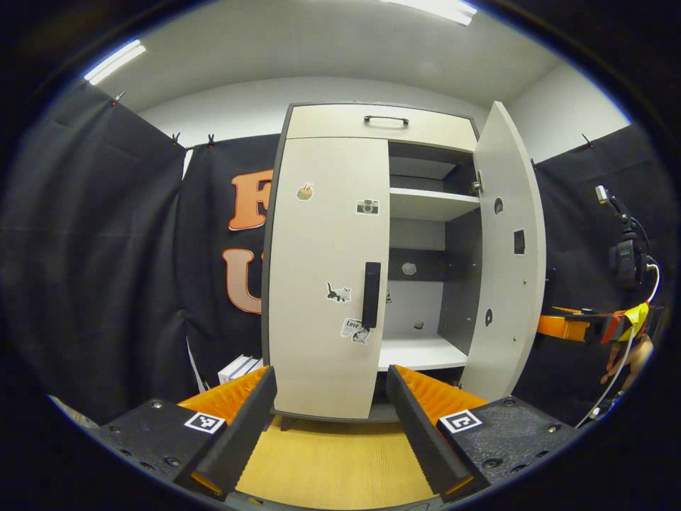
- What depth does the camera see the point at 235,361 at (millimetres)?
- about 568 millimetres
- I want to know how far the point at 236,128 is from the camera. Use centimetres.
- about 109.2 centimetres
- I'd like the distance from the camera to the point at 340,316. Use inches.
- about 18.5 inches
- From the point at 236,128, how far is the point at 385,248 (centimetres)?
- about 129.9 centimetres
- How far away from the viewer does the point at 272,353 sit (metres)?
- about 0.474 metres
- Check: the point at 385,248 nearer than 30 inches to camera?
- yes
